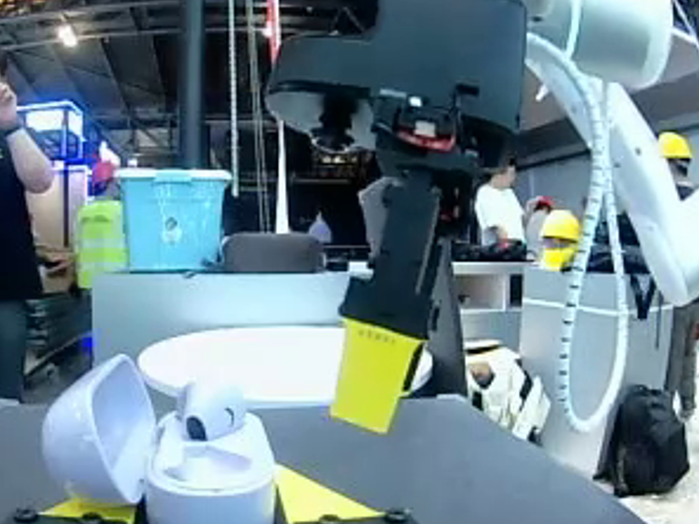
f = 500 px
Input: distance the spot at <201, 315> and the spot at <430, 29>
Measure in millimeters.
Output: 1242 millimeters
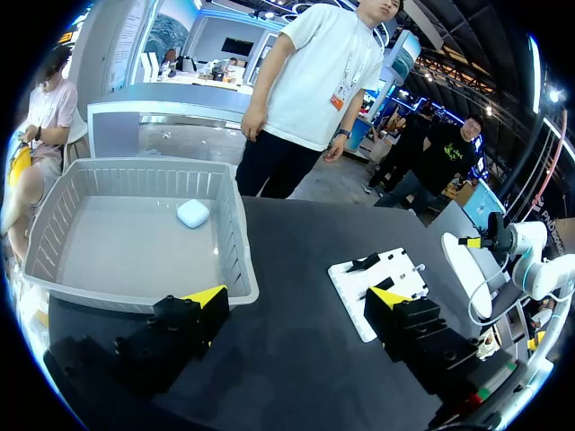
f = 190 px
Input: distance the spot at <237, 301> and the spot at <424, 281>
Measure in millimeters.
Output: 519 millimeters
